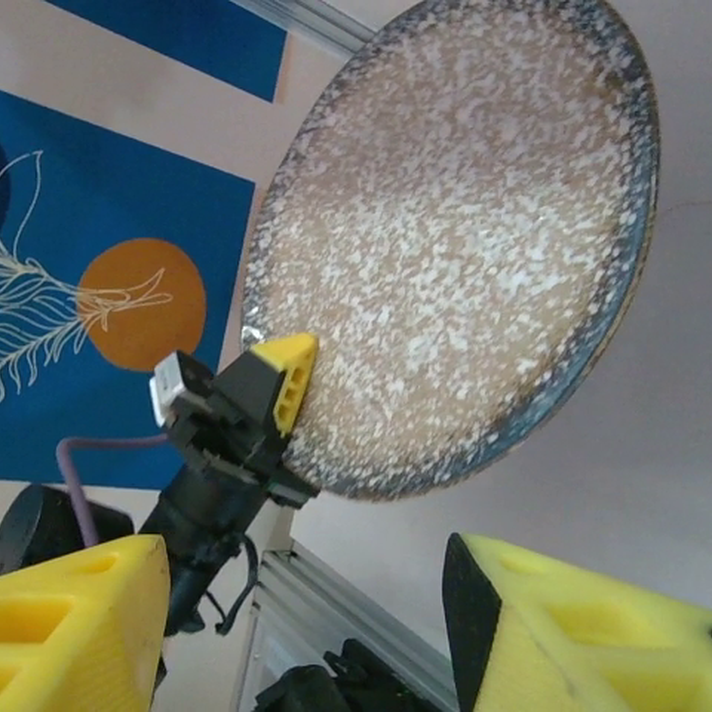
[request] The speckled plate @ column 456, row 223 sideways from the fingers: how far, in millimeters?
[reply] Maybe 75 mm right.
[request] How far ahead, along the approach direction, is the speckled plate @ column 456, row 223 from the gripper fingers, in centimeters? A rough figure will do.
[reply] I'd say 22 cm.
